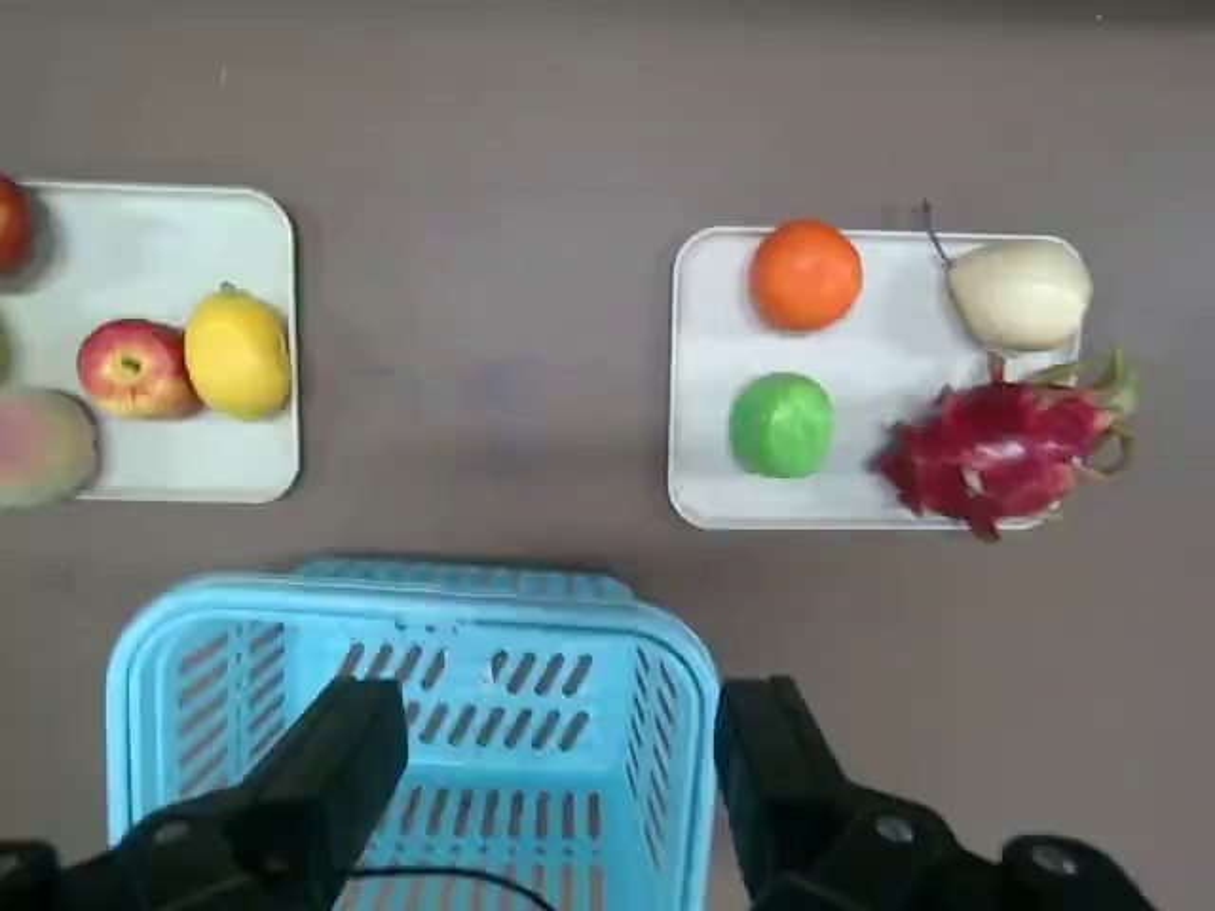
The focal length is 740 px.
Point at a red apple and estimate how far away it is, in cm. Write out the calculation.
Pixel: (133, 359)
Endpoints: (138, 319), (138, 416)
Size in the image = 416 - 319 = 97 px
Actual size ~ 6.3 cm
Distance from the camera = focal length * actual size / size in the image = 740 * 6.3 / 97 = 48.1 cm
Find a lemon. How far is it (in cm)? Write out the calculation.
Pixel: (238, 361)
Endpoints: (237, 289), (237, 416)
Size in the image = 416 - 289 = 127 px
Actual size ~ 8.5 cm
Distance from the camera = focal length * actual size / size in the image = 740 * 8.5 / 127 = 49.5 cm
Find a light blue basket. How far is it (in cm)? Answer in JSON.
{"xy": [562, 697], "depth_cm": 57.3}
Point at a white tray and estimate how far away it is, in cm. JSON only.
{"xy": [883, 361], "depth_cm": 54.9}
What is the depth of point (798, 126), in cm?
52.3
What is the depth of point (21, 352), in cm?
51.8
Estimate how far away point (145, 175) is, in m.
0.506
